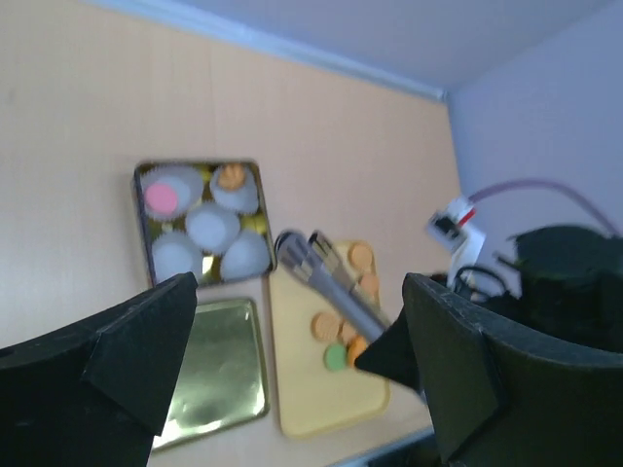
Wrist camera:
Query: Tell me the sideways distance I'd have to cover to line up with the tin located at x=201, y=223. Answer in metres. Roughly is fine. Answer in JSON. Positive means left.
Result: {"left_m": 0.15}
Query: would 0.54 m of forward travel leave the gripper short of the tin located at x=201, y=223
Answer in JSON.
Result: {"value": false}
